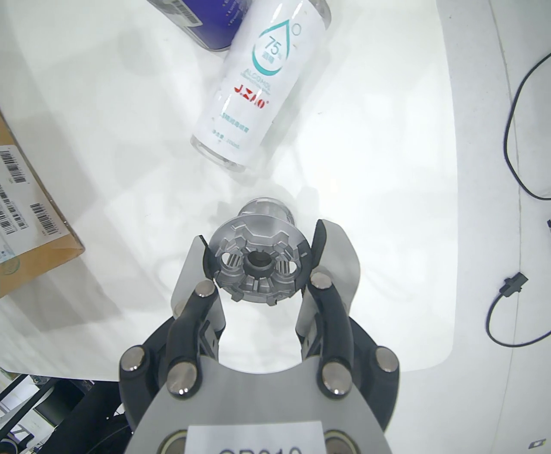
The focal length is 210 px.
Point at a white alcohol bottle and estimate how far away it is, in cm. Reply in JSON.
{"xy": [258, 81], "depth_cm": 10.5}
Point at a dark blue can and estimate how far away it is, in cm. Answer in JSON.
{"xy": [202, 22], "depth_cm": 9.6}
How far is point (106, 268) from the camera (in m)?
0.225
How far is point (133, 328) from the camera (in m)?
0.256
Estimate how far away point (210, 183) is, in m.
0.169
